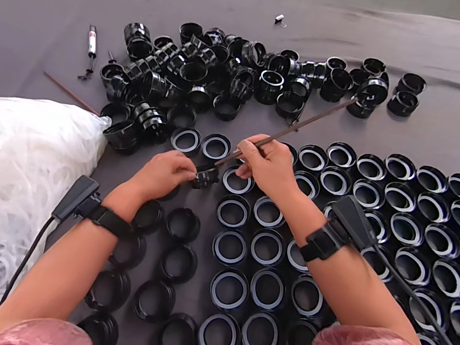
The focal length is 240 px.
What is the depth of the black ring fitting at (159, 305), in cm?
39.3
